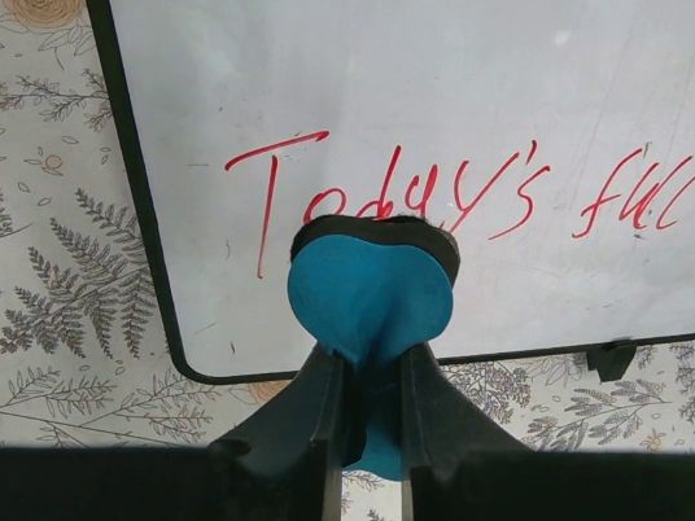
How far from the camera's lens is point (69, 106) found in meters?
0.304

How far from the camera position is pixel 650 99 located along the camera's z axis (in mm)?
187

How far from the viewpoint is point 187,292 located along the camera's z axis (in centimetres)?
22.1

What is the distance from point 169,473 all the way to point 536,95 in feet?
0.576

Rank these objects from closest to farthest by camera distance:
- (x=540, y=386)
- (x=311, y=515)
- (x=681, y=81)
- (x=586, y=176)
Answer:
(x=311, y=515), (x=681, y=81), (x=586, y=176), (x=540, y=386)

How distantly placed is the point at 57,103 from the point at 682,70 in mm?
292

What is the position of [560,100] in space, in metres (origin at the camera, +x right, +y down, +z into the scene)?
(0.071, -0.053, 0.182)

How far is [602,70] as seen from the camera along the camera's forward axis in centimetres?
17.6

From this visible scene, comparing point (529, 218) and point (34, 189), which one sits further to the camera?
point (34, 189)

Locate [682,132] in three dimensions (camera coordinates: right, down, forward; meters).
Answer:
(0.125, -0.048, 0.200)

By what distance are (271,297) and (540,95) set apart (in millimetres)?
127

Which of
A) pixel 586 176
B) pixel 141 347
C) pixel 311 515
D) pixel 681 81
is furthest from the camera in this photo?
pixel 141 347

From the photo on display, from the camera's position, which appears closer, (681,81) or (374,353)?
(374,353)

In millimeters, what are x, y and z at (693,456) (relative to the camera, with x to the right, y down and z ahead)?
(21, 12, 32)

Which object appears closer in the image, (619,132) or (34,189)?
(619,132)

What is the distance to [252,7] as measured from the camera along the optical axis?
5.82 inches

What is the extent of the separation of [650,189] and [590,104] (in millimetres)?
59

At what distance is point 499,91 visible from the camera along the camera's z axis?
0.176 metres

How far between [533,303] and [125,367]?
20.7 cm

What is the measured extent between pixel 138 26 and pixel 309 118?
2.06 inches

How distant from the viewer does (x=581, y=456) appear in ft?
0.108

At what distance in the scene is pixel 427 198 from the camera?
0.672 feet

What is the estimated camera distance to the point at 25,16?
30.7cm
